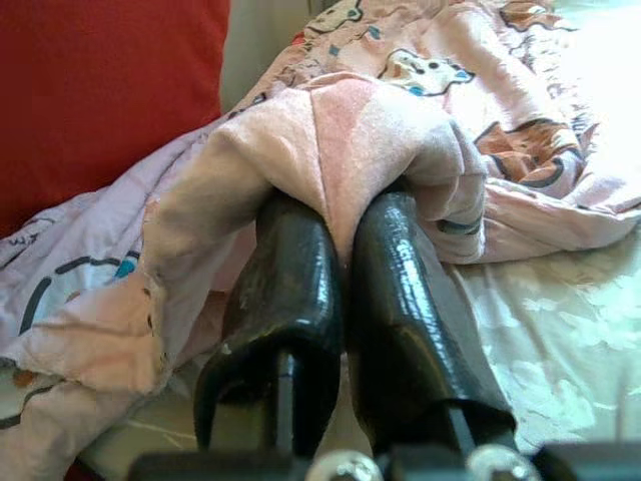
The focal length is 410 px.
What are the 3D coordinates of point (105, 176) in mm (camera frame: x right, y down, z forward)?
(-327, -97, 625)

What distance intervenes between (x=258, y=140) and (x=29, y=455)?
458 millimetres

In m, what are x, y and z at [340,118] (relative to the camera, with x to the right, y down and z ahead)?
(0.005, -0.023, 0.076)

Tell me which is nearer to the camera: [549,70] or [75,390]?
[75,390]

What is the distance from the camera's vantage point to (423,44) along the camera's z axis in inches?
35.63

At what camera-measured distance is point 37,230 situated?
520mm

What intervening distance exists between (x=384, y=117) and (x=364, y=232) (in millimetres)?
27

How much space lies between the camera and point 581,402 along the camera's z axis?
13.99 inches

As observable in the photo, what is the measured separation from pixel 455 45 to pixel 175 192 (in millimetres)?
941

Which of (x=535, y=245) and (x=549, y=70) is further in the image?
(x=549, y=70)

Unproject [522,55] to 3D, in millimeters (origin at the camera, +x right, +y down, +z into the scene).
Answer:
(408, -361, 777)

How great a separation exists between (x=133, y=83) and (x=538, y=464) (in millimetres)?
649

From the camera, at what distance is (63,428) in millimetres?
384

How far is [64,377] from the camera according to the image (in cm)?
39.9

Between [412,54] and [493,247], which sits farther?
[412,54]

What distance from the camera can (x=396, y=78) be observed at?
808mm

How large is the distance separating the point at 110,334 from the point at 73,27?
1.155 feet

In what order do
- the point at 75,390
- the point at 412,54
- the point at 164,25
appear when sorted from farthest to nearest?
1. the point at 412,54
2. the point at 164,25
3. the point at 75,390

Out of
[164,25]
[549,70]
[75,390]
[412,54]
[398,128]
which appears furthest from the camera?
[412,54]

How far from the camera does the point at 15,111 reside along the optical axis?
17.81 inches

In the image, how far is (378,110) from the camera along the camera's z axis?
0.254 feet

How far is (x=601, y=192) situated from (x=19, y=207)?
73.8 cm

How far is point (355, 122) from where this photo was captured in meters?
0.075
